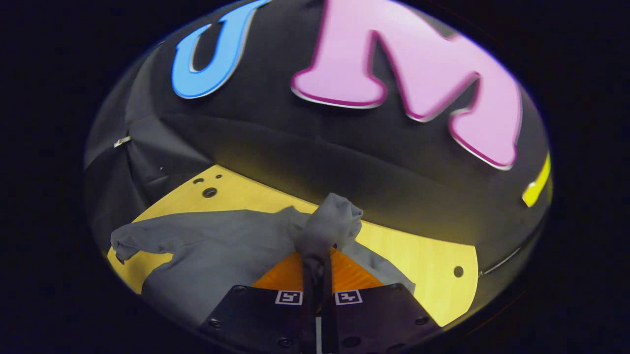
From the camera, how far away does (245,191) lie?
0.477m

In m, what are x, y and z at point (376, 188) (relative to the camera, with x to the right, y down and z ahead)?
(0.118, 0.016, 0.293)

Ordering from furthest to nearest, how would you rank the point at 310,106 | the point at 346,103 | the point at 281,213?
the point at 281,213 → the point at 310,106 → the point at 346,103

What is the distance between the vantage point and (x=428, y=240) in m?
0.369

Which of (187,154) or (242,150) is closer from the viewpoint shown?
(242,150)

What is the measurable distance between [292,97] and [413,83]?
0.568ft

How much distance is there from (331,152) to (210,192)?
0.446 meters

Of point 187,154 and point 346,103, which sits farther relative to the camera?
point 187,154

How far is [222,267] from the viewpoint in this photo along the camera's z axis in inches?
9.67

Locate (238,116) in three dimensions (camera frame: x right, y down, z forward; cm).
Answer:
(-15.6, -14.6, 26.3)

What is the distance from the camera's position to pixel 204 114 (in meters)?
0.281

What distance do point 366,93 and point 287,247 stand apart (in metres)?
0.363

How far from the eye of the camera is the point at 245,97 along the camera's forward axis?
0.224 metres

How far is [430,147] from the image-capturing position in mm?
187

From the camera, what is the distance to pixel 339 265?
0.356 ft

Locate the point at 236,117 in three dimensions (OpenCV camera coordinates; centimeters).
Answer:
(-16.3, -14.8, 26.6)

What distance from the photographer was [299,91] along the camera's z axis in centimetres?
19.1

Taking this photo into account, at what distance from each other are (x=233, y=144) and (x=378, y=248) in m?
0.474

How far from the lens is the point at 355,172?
28.1cm

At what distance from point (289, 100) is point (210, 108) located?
21.2cm

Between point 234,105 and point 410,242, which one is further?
point 410,242

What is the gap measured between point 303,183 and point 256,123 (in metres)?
0.189

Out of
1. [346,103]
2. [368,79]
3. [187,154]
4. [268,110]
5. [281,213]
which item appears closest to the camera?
[368,79]
